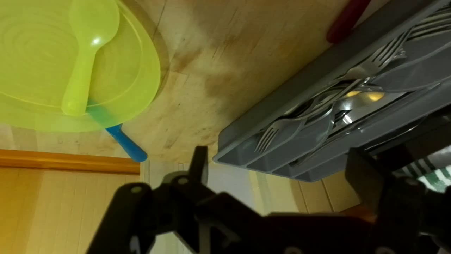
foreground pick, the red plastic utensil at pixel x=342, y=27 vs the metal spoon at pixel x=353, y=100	the red plastic utensil
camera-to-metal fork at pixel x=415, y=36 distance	237 millimeters
